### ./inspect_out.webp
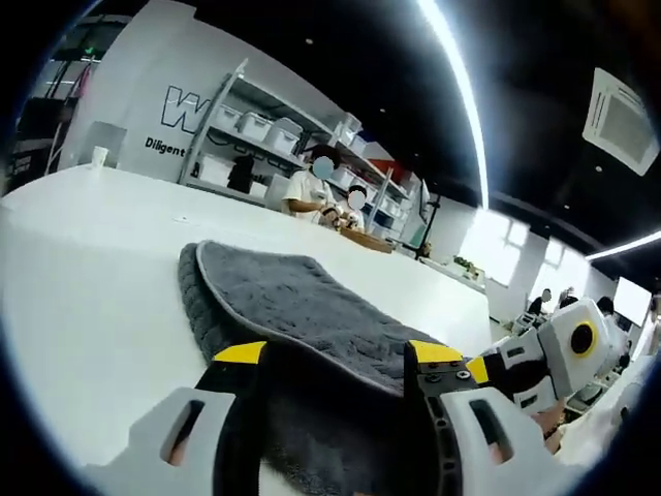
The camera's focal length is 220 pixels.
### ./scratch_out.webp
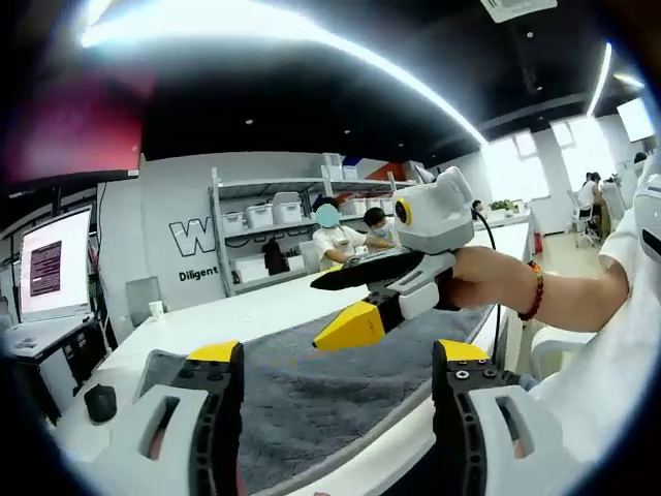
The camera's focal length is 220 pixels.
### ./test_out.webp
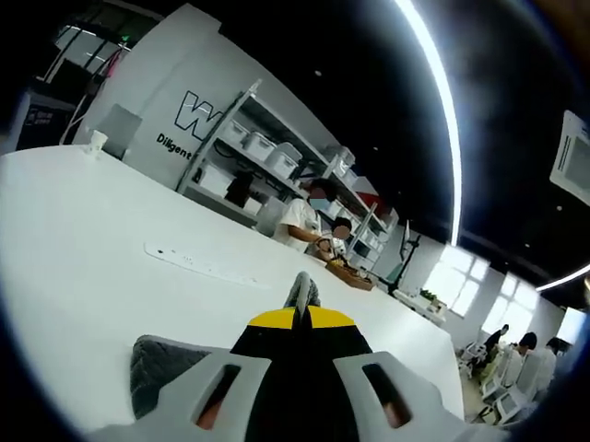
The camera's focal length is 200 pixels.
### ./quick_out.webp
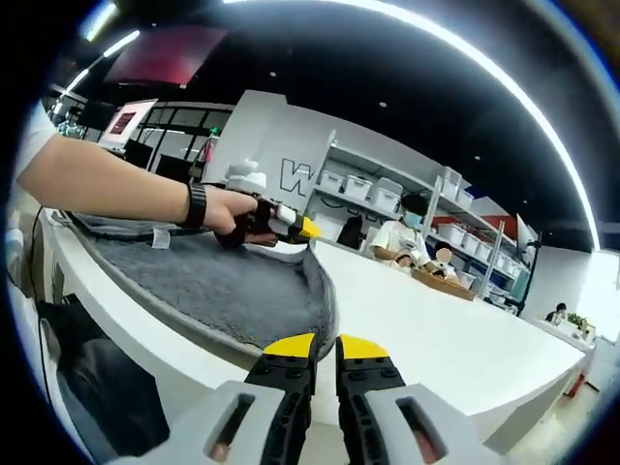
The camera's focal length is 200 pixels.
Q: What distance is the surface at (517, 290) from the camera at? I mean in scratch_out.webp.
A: ~0.17m
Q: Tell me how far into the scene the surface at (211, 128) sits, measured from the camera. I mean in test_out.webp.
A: ~2.10m
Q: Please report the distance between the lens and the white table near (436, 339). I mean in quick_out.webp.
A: ~0.23m
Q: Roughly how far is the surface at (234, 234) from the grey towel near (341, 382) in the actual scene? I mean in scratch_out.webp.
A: ~2.24m
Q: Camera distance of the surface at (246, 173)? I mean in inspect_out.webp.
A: ~2.25m
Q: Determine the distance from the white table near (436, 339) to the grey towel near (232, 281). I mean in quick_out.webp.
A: ~0.27m
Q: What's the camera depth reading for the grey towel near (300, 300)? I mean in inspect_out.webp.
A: ~0.24m
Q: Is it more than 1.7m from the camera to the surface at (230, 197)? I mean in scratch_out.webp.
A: yes
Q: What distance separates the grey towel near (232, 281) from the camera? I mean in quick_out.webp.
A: ~0.20m
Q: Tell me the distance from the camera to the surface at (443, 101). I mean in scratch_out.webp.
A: ~2.30m
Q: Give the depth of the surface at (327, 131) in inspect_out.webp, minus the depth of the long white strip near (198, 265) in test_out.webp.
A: 2.13m
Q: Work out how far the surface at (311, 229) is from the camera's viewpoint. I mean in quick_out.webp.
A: ~0.36m
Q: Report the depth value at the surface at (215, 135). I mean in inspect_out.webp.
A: ~2.02m
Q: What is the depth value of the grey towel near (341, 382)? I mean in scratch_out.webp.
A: ~0.21m
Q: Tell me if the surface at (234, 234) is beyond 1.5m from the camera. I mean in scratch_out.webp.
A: yes
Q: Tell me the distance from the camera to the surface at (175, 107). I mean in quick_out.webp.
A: ~2.96m
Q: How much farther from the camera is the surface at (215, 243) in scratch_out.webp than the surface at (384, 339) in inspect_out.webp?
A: 2.30m
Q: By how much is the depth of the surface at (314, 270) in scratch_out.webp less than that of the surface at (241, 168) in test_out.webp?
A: 0.49m
